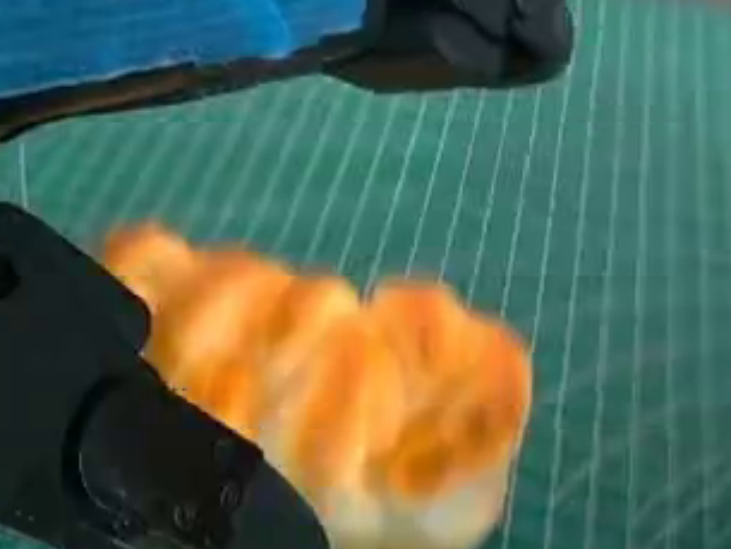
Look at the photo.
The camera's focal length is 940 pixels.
Operator: Which is farther from the spot the photo was taken from, point column 720, row 528 or point column 255, row 195? Return JSON.
Robot: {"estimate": "point column 255, row 195"}
Operator: So how far is point column 255, row 195 from point column 382, row 109, in mm? Return JSON.
Robot: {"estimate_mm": 58}
Operator: Estimate depth: point column 370, row 207. (in mm) Return JSON.
Robot: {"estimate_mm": 287}
Operator: Estimate how far from the lens point column 588, row 166 is. (in mm) Return JSON.
Robot: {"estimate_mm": 304}
Operator: Guess how far point column 674, row 269 is from the lens. (in mm) Return JSON.
Robot: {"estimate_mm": 278}
